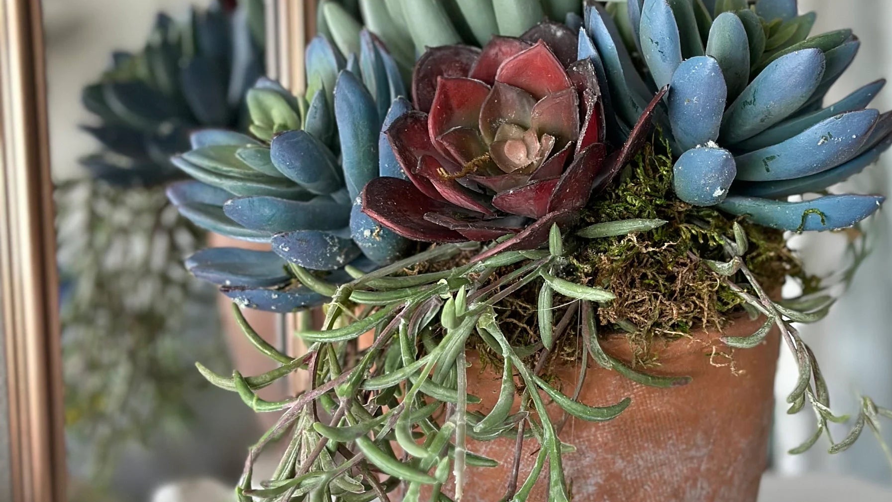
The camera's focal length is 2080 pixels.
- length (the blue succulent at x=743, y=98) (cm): 11.8
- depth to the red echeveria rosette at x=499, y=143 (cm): 69.4
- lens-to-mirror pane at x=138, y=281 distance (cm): 96.8
